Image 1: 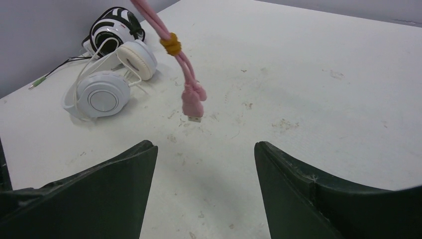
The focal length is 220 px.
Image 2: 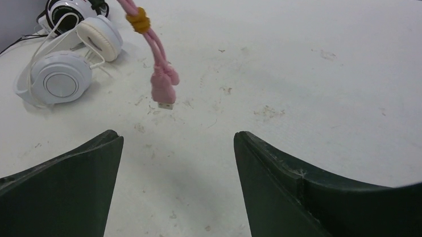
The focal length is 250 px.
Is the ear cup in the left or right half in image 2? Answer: left
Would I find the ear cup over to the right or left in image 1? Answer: left
